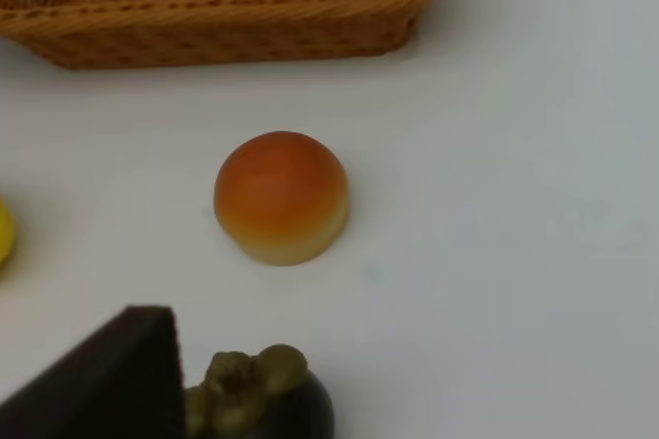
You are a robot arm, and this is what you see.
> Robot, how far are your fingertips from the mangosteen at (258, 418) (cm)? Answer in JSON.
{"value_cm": 25.1}
